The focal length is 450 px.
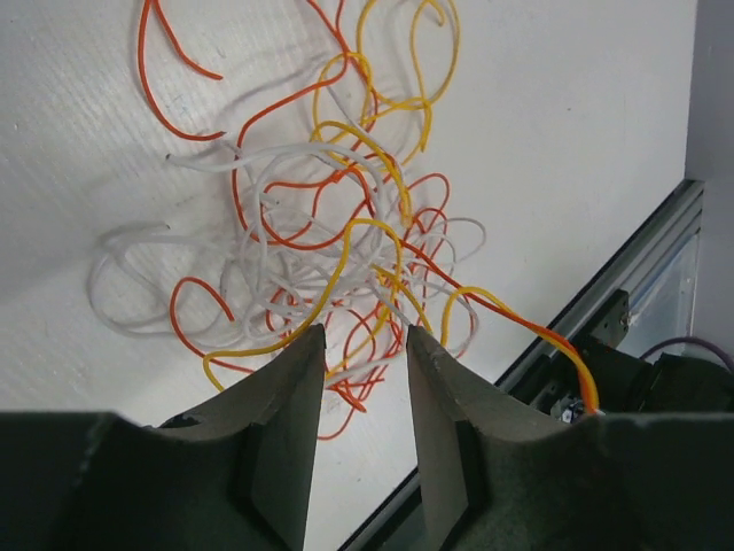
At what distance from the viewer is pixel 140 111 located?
0.169m

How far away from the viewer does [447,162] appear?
10.96 inches

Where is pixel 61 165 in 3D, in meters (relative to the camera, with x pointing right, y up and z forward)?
(-0.110, 0.042, 0.159)

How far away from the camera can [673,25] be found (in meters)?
0.406

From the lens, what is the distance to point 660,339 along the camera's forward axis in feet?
2.084

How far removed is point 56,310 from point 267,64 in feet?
0.430

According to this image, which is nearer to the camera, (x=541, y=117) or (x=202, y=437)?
(x=202, y=437)

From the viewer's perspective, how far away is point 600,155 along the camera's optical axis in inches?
15.42

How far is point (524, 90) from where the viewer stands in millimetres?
304

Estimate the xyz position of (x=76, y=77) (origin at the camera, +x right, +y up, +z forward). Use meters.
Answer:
(-0.102, 0.071, 0.154)

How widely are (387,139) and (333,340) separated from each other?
0.116m

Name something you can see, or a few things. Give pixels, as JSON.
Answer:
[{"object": "cables", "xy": [333, 240]}]

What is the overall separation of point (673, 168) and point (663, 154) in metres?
0.039

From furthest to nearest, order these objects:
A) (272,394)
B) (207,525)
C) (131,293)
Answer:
(131,293) → (272,394) → (207,525)

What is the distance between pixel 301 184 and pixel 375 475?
0.719 feet

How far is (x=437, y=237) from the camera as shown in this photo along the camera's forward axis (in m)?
0.291

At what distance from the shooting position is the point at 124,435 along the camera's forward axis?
3.8 cm

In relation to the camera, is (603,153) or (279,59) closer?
(279,59)
